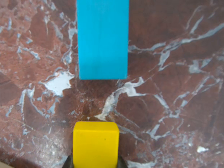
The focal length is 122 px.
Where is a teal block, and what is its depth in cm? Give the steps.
Pixel: (102, 28)
Endpoints: (77, 30), (128, 30)
Size in pixels = 128 - 77 = 51 px
Physical size: about 2.9 cm
Distance = focal length * physical size / size in pixels = 122 * 2.9 / 51 = 6.9 cm
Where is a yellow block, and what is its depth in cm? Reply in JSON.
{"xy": [96, 146], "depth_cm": 8.0}
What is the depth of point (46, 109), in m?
0.09
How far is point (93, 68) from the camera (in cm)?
7.3
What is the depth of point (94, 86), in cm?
8.9
